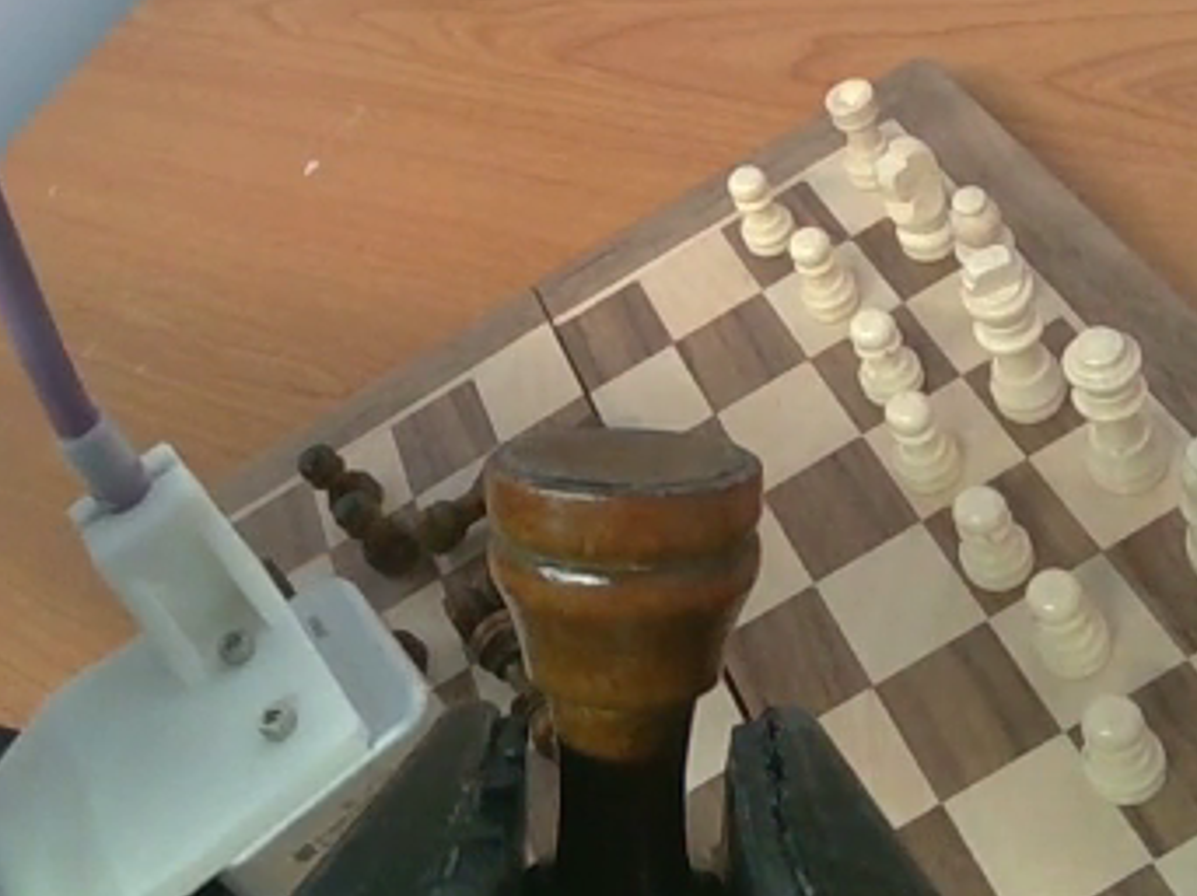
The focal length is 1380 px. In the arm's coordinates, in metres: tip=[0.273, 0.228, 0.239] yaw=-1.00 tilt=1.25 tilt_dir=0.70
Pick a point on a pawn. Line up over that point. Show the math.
Pawn: pixel (1069, 624)
Spot straight below the gripper: (642, 761)
Gap right in the picture ≈ 0.020 m
Gap up in the picture ≈ 0.099 m
Picture right, in the arm's axes = (cos(yaw), sin(yaw)) = (cos(-1.00), sin(-1.00)) = (0.540, -0.841)
Picture up, in the arm's axes = (-sin(yaw), cos(yaw)) = (0.841, 0.540)
Move = gap right × picture right + gap up × picture up = 0.020 × (0.540, -0.841) + 0.099 × (0.841, 0.540) = (0.094, 0.037) m
Target = tip + move = (0.273, 0.228) + (0.094, 0.037) = (0.367, 0.265) m
Distance to move = √(0.094² + 0.037²) = 0.101 m
Lined up before the move (within 0.02 m)? 0.101 ≥ 0.02, so no
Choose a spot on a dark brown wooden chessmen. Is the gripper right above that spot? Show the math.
Dark brown wooden chessmen: pixel (617, 526)
Spot straight below the gripper: (642, 761)
Gap right in the picture ≈ 0.008 m
Gap up in the picture ≈ 0.005 m
Picture right, in the arm's axes = (cos(yaw), sin(yaw)) = (cos(-1.00), sin(-1.00)) = (0.540, -0.841)
Picture up, in the arm's axes = (-sin(yaw), cos(yaw)) = (0.841, 0.540)
Move = gap right × picture right + gap up × picture up = 0.008 × (0.540, -0.841) + 0.005 × (0.841, 0.540) = (0.009, -0.004) m
Target = tip + move = (0.273, 0.228) + (0.009, -0.004) = (0.282, 0.224) m
Distance to move = √(0.009² + (-0.004)²) = 0.010 m
Lined up (within 0.02 m)? 0.010 < 0.02, so yes
